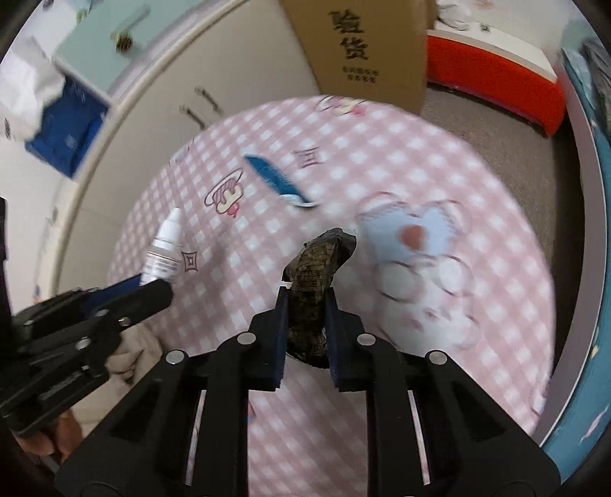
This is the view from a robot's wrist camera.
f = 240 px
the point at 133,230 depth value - 284 mm.
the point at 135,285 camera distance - 126 mm.
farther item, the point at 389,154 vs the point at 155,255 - The point at 389,154.
